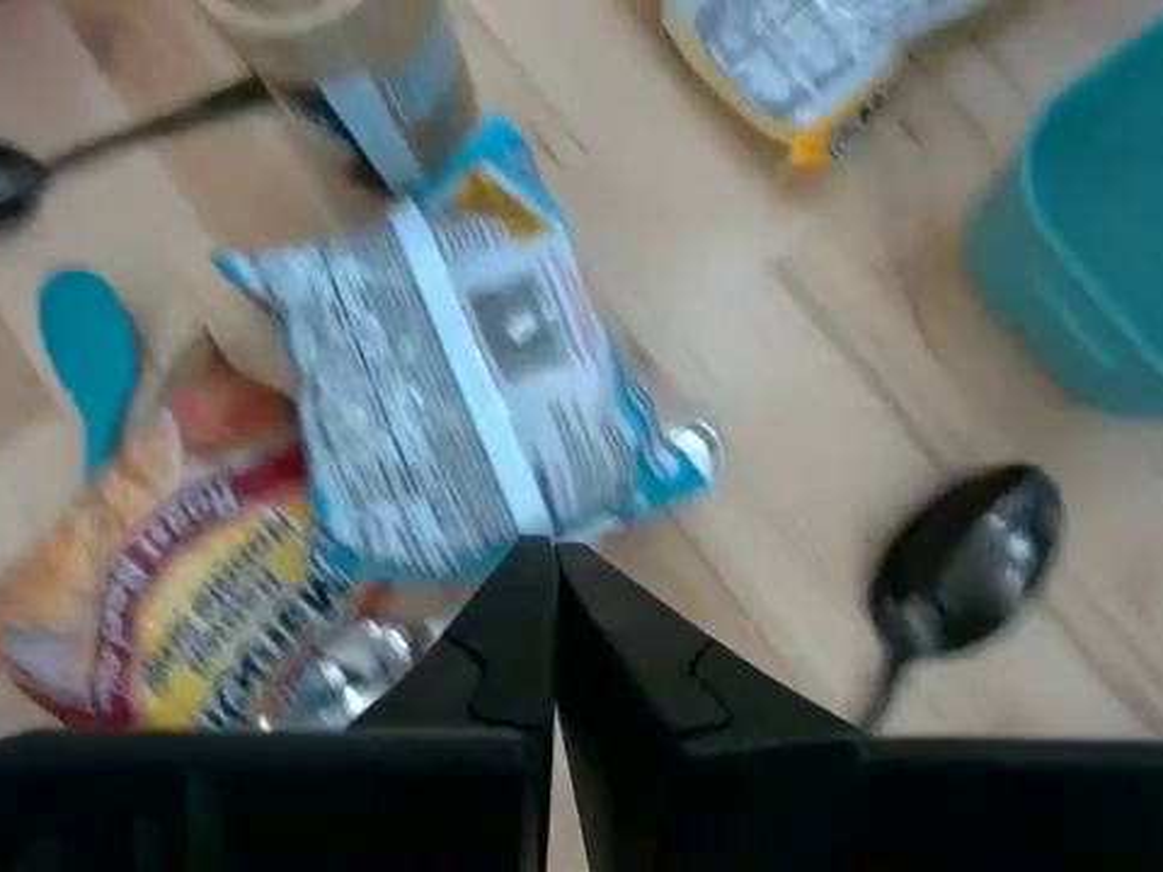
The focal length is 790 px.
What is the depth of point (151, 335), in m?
0.300
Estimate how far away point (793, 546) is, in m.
0.258
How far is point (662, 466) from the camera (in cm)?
24.4
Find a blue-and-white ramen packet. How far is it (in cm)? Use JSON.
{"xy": [490, 439], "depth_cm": 22.4}
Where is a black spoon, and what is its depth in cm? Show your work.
Position in the image: (970, 555)
Edges: (897, 535), (988, 639)
Apparent size = √((988 − 897)² + (639 − 535)²) = 138 px
Physical size ≈ 4.1 cm
Depth = focal length × physical size / apparent size = 790 × 4.1 / 138 = 23.5 cm
